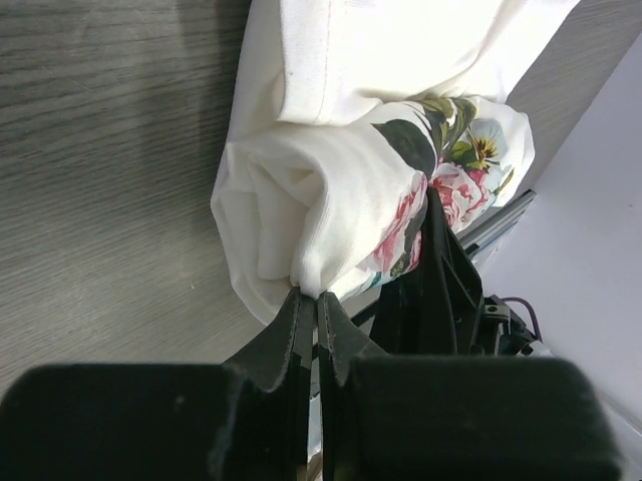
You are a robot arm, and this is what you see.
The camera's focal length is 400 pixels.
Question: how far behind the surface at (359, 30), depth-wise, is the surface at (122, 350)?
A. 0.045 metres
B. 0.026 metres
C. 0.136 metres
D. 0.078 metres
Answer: A.

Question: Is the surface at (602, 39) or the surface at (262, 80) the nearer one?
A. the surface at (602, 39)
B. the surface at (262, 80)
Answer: B.

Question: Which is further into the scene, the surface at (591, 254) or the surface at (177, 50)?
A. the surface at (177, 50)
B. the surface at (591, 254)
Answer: B.

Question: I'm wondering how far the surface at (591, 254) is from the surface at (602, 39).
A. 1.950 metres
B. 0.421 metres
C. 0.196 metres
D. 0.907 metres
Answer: B.

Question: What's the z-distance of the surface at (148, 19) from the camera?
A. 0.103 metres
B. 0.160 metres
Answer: A.

